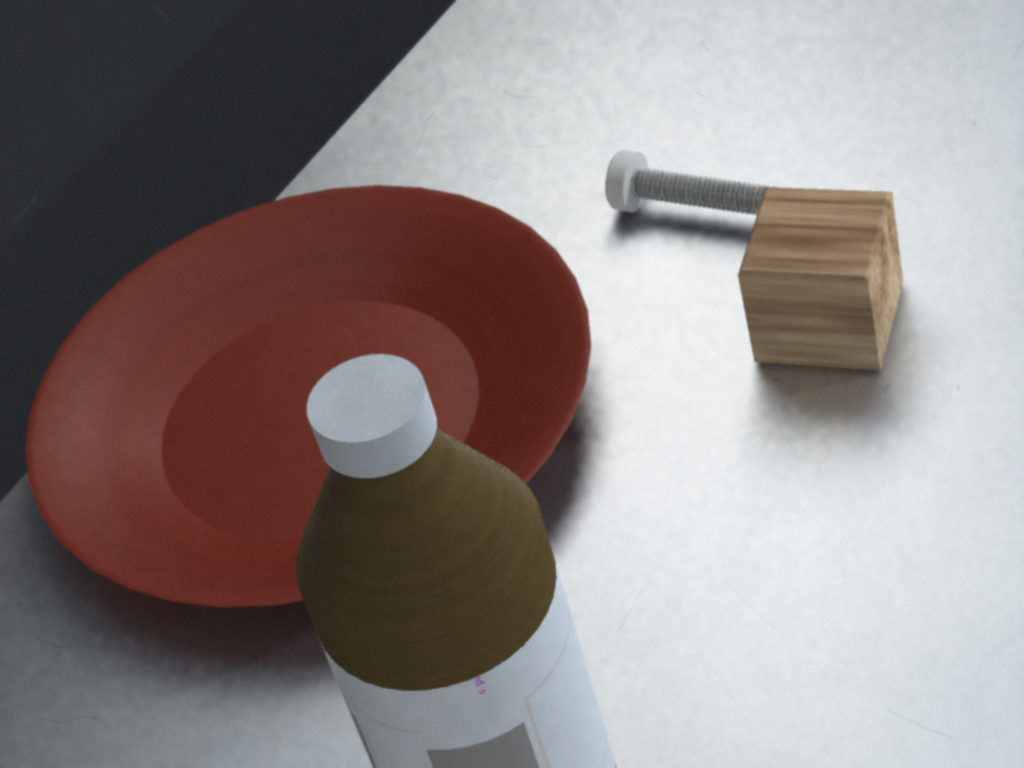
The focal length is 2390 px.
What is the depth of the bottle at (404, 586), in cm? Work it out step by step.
Real size ~ 6.4 cm
Edge pixels: (310, 615), (549, 543)
Apparent size = sqrt((549 - 310)**2 + (615 - 543)**2) = 250 px
Distance = focal length * real size / apparent size = 2390 * 6.4 / 250 = 61.2 cm
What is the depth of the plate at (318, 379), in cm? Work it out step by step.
Real size ~ 20.3 cm
Edge pixels: (46, 521), (558, 254)
Apparent size = sqrt((558 - 46)**2 + (521 - 254)**2) = 577 px
Distance = focal length * real size / apparent size = 2390 * 20.3 / 577 = 84.1 cm
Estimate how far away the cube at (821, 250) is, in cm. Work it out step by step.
Real size ~ 6.0 cm
Edge pixels: (817, 365), (824, 189)
Apparent size = sqrt((824 - 817)**2 + (365 - 189)**2) = 176 px
Distance = focal length * real size / apparent size = 2390 * 6.0 / 176 = 81.5 cm
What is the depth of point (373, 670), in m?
0.617
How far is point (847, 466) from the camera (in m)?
0.791
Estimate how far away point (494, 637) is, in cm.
61.2
